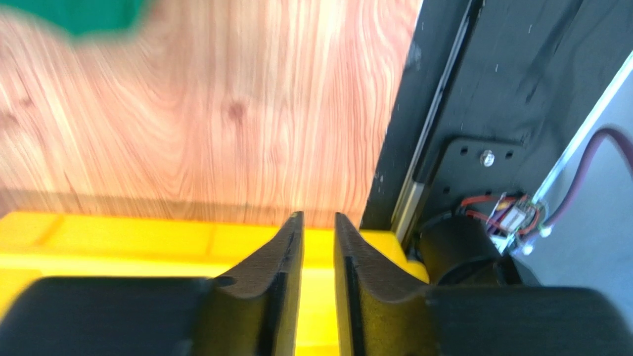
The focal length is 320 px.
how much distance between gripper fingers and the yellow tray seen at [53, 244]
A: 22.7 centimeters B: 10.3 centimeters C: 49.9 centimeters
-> A
